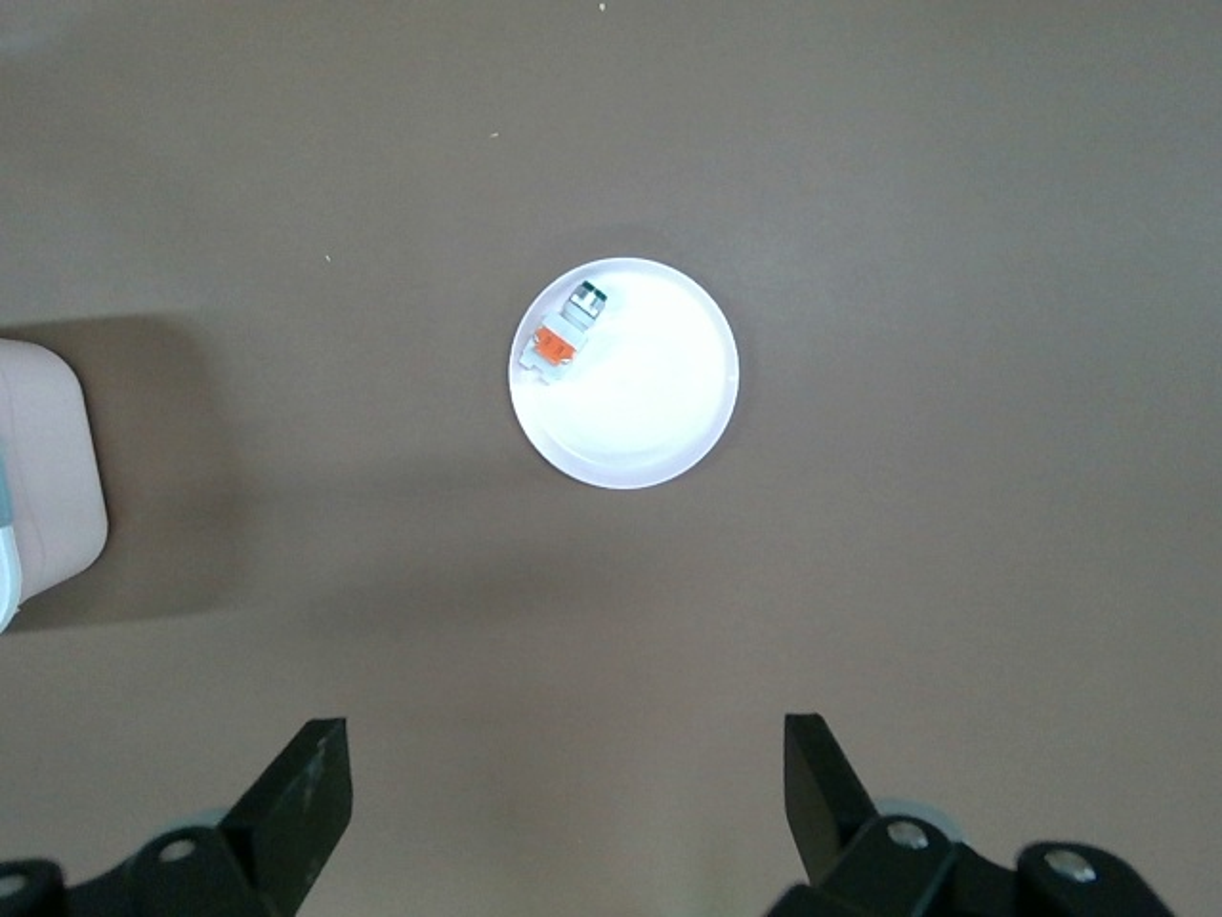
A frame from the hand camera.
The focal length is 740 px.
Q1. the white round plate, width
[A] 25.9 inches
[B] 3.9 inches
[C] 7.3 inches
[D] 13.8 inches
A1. C

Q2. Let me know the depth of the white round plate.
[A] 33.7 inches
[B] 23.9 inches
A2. B

